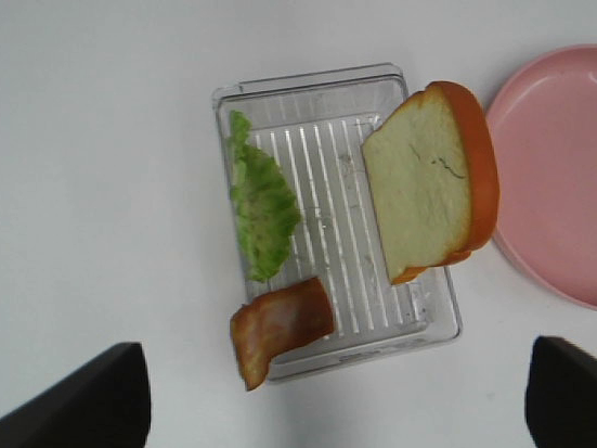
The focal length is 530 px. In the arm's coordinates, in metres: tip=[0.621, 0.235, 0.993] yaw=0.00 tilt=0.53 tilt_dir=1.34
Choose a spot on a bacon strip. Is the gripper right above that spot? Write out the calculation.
Bacon strip: at (285, 319)
Going straight down, the gripper lands at: (278, 336)
Offset right in the image ~ 0.005 m
Offset up in the image ~ 0.012 m
Image right, in the arm's axes = (cos(yaw), sin(yaw)) = (cos(0.00), sin(0.00)) = (1.000, 0.000)
Image up, in the arm's axes = (-sin(yaw), cos(yaw)) = (0.000, 1.000)
Move = offset right * image right + offset up * image up = 0.005 * (1.000, 0.000) + 0.012 * (0.000, 1.000) = (0.005, 0.012) m
Target = tip + move = (0.621, 0.235) + (0.005, 0.012) = (0.626, 0.247) m
Length of the move = sqrt(0.005**2 + 0.012**2) = 0.013 m
Lined up (within 0.02 m)? 0.013 < 0.02, so yes
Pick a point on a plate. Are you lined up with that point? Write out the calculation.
Plate: at (588, 125)
Going straight down, the gripper lands at: (278, 336)
Offset right in the image ~ 0.246 m
Offset up in the image ~ 0.171 m
Image right, in the arm's axes = (cos(yaw), sin(yaw)) = (cos(0.00), sin(0.00)) = (1.000, 0.000)
Image up, in the arm's axes = (-sin(yaw), cos(yaw)) = (0.000, 1.000)
Move = offset right * image right + offset up * image up = 0.246 * (1.000, 0.000) + 0.171 * (0.000, 1.000) = (0.246, 0.171) m
Target = tip + move = (0.621, 0.235) + (0.246, 0.171) = (0.867, 0.406) m
Length of the move = sqrt(0.246**2 + 0.171**2) = 0.300 m
Lined up (within 0.02 m)? 0.300 >= 0.02, so no
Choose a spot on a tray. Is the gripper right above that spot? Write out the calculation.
Tray: at (311, 119)
Going straight down, the gripper lands at: (278, 336)
Offset right in the image ~ 0.022 m
Offset up in the image ~ 0.164 m
Image right, in the arm's axes = (cos(yaw), sin(yaw)) = (cos(0.00), sin(0.00)) = (1.000, 0.000)
Image up, in the arm's axes = (-sin(yaw), cos(yaw)) = (0.000, 1.000)
Move = offset right * image right + offset up * image up = 0.022 * (1.000, 0.000) + 0.164 * (0.000, 1.000) = (0.022, 0.164) m
Target = tip + move = (0.621, 0.235) + (0.022, 0.164) = (0.643, 0.399) m
Length of the move = sqrt(0.022**2 + 0.164**2) = 0.165 m
Lined up (within 0.02 m)? 0.165 >= 0.02, so no
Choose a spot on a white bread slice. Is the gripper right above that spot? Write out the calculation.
White bread slice: at (429, 156)
Going straight down, the gripper lands at: (278, 336)
Offset right in the image ~ 0.080 m
Offset up in the image ~ 0.107 m
Image right, in the arm's axes = (cos(yaw), sin(yaw)) = (cos(0.00), sin(0.00)) = (1.000, 0.000)
Image up, in the arm's axes = (-sin(yaw), cos(yaw)) = (0.000, 1.000)
Move = offset right * image right + offset up * image up = 0.080 * (1.000, 0.000) + 0.107 * (0.000, 1.000) = (0.080, 0.107) m
Target = tip + move = (0.621, 0.235) + (0.080, 0.107) = (0.701, 0.342) m
Length of the move = sqrt(0.080**2 + 0.107**2) = 0.134 m
Lined up (within 0.02 m)? 0.134 >= 0.02, so no
